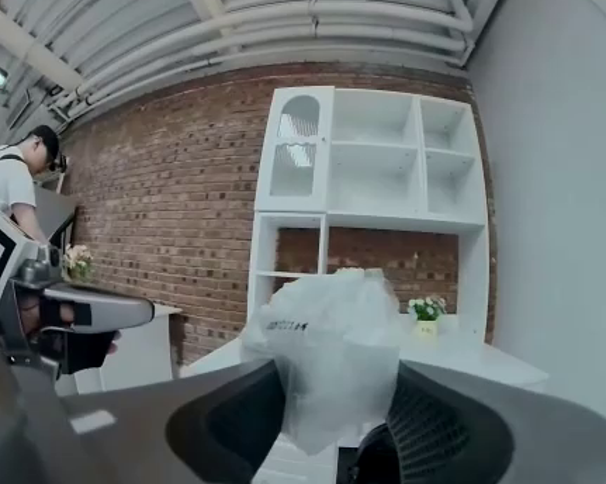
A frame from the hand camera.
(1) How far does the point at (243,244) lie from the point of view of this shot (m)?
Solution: Roughly 1.216m.
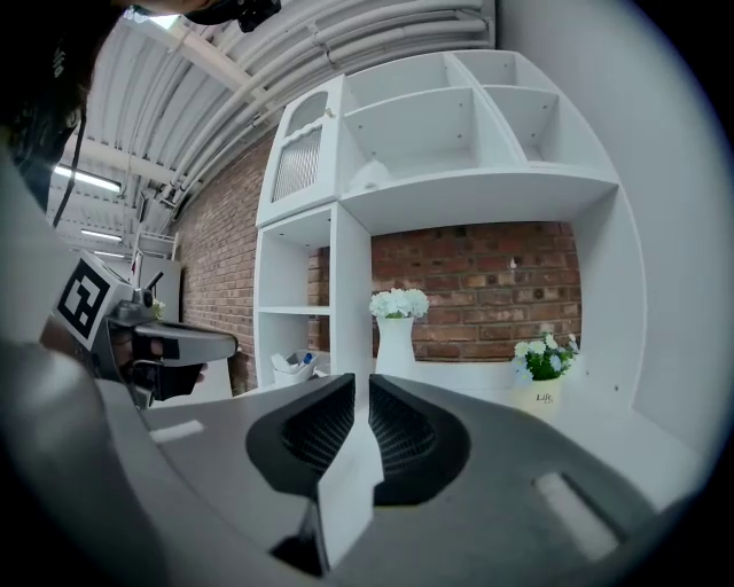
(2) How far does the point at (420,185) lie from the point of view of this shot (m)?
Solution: Roughly 0.311m.
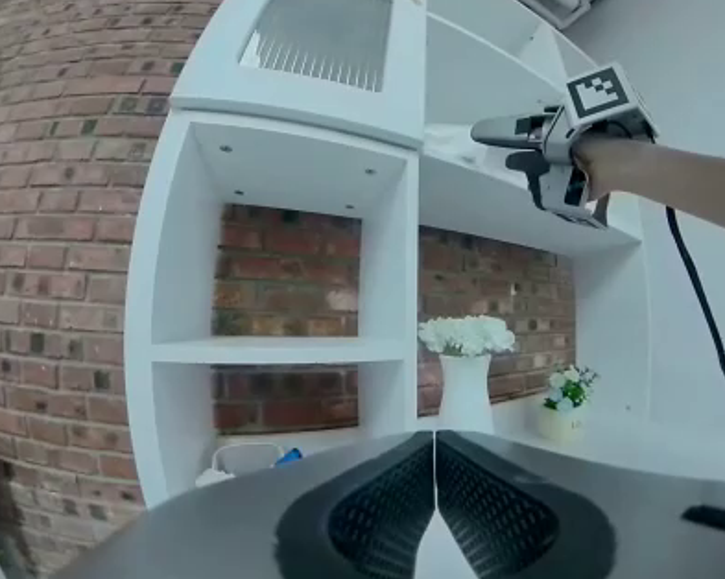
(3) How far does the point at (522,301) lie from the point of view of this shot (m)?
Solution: Roughly 0.749m.
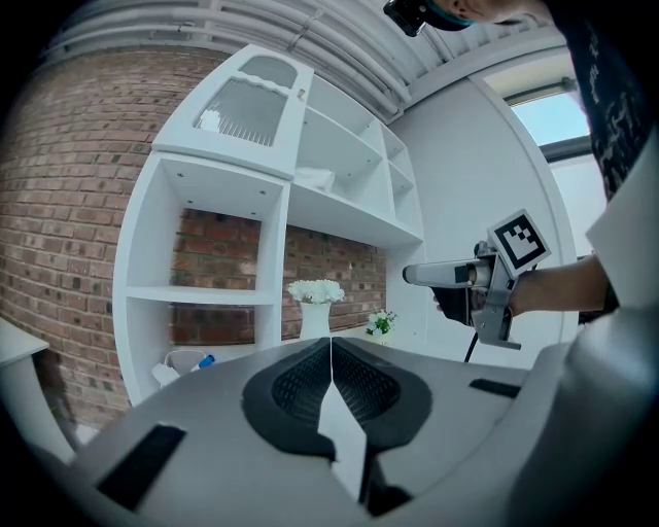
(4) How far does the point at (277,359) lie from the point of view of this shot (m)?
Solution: Roughly 0.075m.
